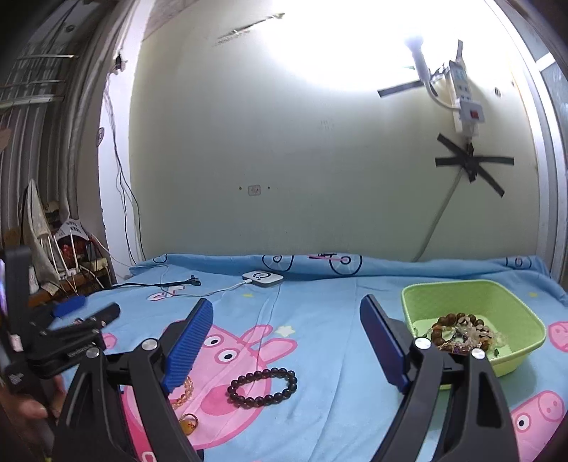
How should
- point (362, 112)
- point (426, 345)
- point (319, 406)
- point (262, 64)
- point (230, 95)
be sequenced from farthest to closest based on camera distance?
point (230, 95) → point (262, 64) → point (362, 112) → point (319, 406) → point (426, 345)

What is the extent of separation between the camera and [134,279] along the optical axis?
544 mm

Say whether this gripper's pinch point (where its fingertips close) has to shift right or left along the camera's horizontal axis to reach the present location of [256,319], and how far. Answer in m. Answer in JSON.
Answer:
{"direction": "left", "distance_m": 0.049}

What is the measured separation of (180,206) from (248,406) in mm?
594

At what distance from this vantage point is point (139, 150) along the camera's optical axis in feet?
2.089

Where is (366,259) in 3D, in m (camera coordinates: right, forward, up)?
(0.165, 0.424, -0.033)

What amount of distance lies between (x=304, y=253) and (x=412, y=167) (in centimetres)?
31.1

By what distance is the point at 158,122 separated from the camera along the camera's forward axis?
0.574m

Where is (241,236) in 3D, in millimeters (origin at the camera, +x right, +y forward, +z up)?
(-112, 554, 16)

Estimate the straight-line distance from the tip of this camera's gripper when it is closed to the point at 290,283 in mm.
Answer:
338

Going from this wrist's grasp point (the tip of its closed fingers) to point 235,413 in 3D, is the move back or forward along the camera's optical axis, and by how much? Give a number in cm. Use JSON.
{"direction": "forward", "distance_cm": 2.8}

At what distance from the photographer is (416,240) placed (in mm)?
402

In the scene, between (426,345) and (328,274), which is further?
(328,274)

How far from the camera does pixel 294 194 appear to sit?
1.570 feet

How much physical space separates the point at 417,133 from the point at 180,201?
25.76 inches

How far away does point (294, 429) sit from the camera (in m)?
0.136

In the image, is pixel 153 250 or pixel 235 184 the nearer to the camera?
pixel 235 184

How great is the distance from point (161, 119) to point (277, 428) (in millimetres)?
830

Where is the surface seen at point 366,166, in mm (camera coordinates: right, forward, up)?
(166, 408, 158)

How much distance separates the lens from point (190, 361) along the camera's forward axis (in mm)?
81

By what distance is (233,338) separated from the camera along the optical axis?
0.285 meters

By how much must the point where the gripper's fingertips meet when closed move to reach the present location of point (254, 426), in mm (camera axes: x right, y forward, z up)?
(-29, 12, -127)

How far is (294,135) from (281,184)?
116 mm

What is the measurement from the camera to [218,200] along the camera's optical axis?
1.818 ft

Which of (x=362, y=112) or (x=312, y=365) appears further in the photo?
(x=362, y=112)

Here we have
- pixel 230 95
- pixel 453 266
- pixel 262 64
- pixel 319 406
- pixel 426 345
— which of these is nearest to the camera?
pixel 426 345

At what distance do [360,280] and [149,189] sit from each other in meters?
0.725
